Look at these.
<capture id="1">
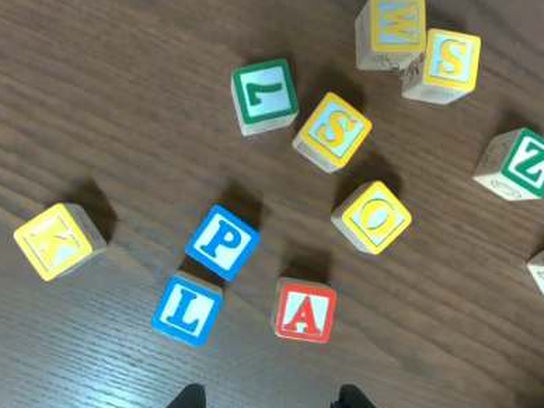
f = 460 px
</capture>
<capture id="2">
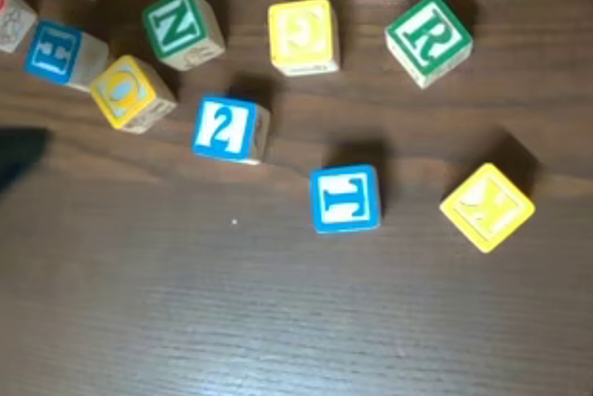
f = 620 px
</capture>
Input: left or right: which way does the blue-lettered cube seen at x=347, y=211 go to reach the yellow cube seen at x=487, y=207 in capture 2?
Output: right
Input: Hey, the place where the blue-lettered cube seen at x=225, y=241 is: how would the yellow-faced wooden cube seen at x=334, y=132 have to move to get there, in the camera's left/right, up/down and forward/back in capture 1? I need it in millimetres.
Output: left by 58mm, down by 58mm, back by 1mm
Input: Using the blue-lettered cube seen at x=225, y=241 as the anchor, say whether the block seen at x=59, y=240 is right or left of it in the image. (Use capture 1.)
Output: left
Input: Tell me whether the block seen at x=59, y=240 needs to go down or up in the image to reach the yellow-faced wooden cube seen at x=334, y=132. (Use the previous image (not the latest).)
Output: up
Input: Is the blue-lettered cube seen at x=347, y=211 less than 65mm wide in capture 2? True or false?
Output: true
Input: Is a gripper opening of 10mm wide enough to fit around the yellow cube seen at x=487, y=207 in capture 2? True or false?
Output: false
